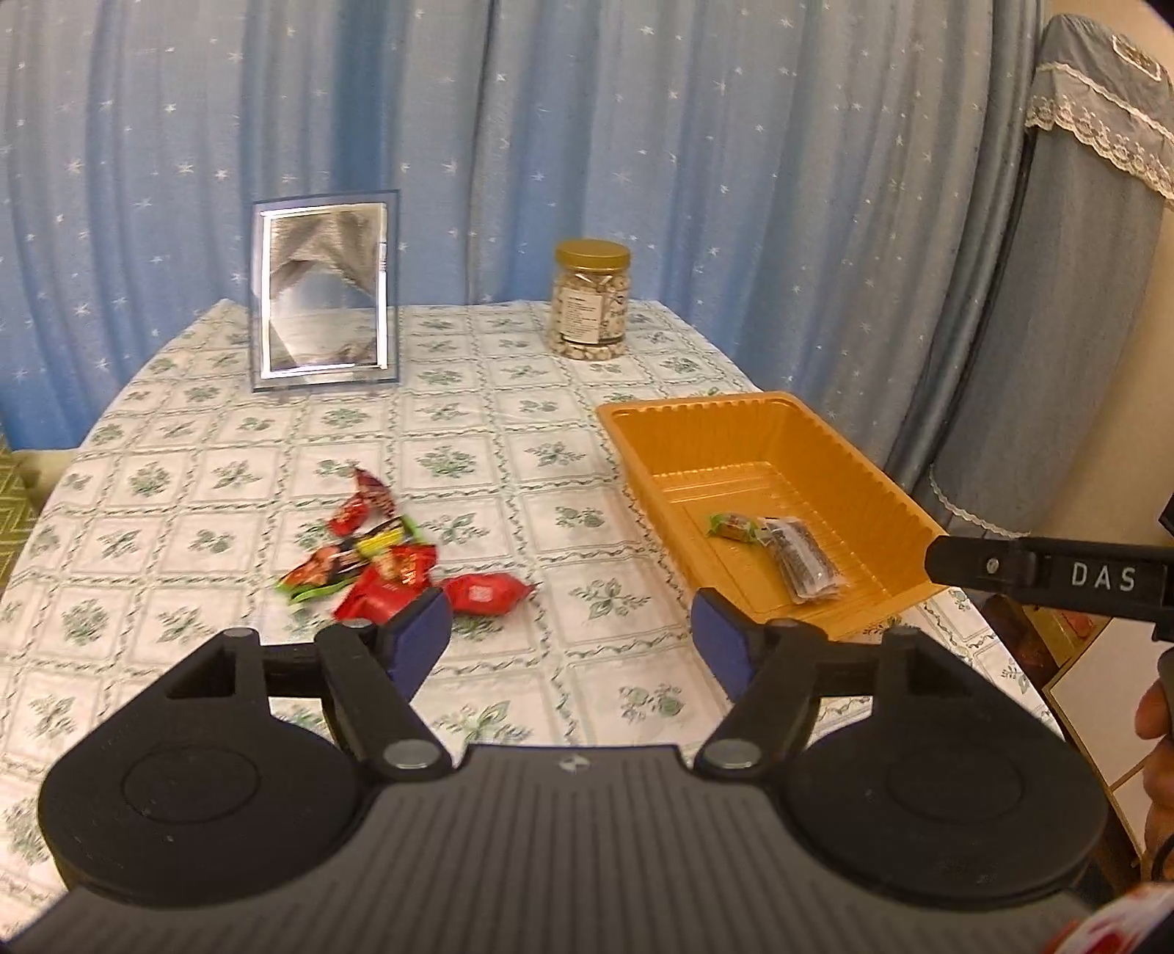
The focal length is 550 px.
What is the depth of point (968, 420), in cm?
109.5
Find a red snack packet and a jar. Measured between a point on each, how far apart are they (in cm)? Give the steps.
Red snack packet: at (348, 518), depth ≈ 39.1 cm
Jar: at (588, 299), depth ≈ 64.0 cm
Gap across the image ≈ 30.4 cm
Depth gap = 64.0 − 39.1 = 24.9 cm
Straight-line distance = √(gap across the image² + depth gap²) = √(30.4² + 24.9²) = 39.3 cm
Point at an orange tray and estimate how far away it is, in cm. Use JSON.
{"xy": [756, 455], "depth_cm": 51.8}
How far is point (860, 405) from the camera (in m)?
1.284
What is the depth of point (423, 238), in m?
0.769
